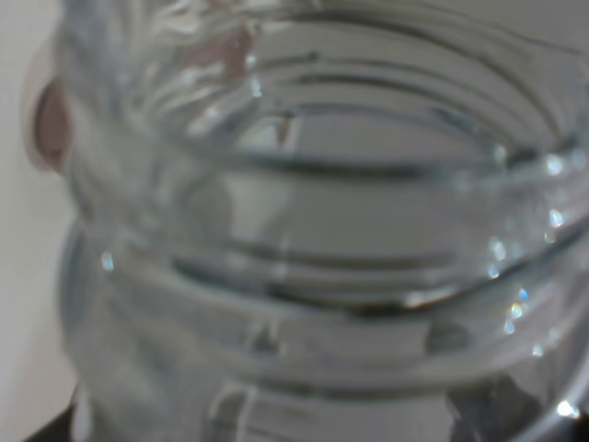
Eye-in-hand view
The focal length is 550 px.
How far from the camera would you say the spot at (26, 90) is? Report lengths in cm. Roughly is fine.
23 cm.
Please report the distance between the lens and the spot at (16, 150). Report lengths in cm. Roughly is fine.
24 cm.
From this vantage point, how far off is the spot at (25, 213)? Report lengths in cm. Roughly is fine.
26 cm.
